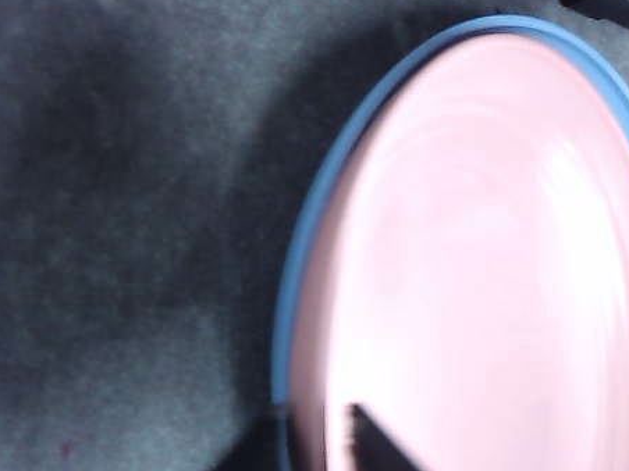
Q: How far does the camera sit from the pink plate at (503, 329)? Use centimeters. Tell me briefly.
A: Somewhere near 21.6cm.
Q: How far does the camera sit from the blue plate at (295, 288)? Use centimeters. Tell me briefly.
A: Somewhere near 14.0cm.
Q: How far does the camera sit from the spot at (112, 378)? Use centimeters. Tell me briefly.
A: Somewhere near 14.3cm.
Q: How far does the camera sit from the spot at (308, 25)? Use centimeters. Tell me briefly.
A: Somewhere near 17.9cm.
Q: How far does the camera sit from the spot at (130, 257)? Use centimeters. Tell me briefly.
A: Somewhere near 14.6cm.
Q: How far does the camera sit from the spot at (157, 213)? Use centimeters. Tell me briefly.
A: Somewhere near 15.1cm.
